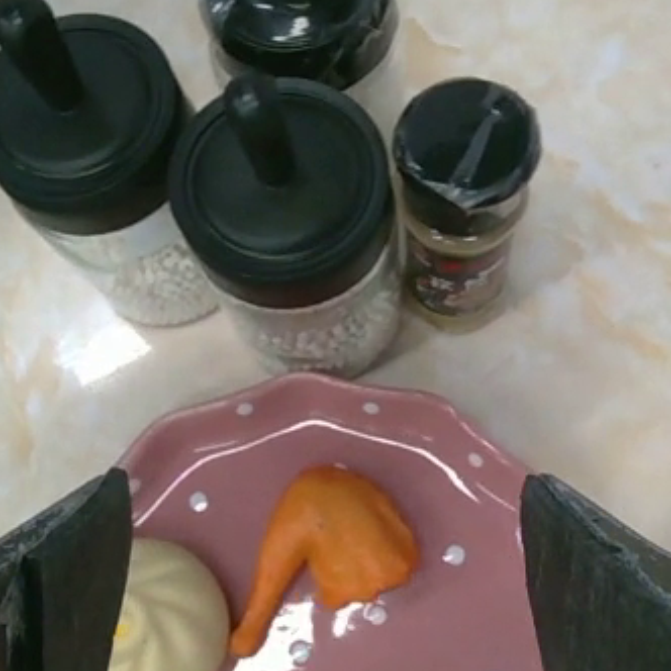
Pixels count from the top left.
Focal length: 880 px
how wide would u say the black cap at <279, 172> is
Answer: Around 6.1 cm across.
Give me the range from the camera to the black cap at <279, 172>.
Answer: Its depth is about 22.8 cm.
What's the depth to the small jar at <469, 148>?
Answer: I'd estimate 23.8 cm.
